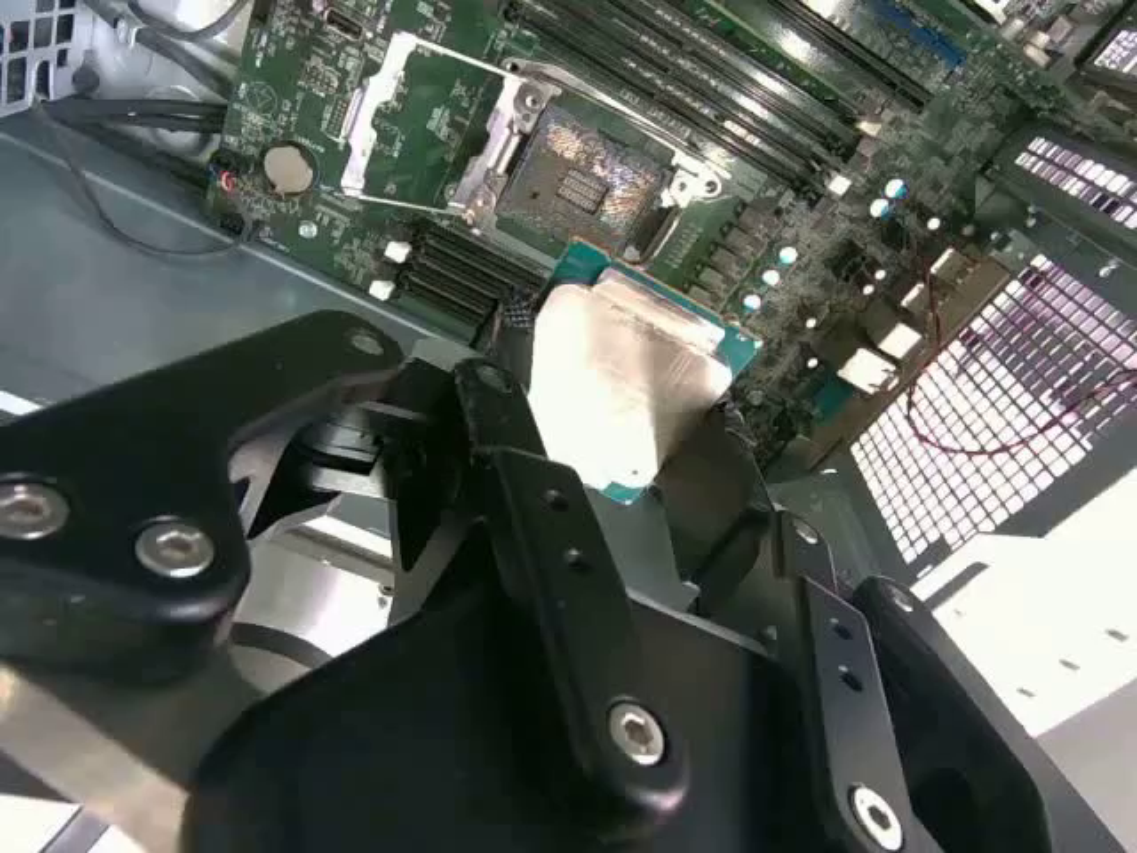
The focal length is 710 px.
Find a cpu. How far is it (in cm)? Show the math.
Location: (613, 382)
Edges: (535, 320), (688, 424)
Size in pixels = √((688 − 535)² + (424 − 320)²) = 185 px
True size ≈ 3.9 cm
Depth = focal length × true size / size in pixels = 710 × 3.9 / 185 = 15.0 cm
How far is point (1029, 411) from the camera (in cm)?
24.9
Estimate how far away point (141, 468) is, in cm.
6.5
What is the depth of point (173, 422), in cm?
7.2
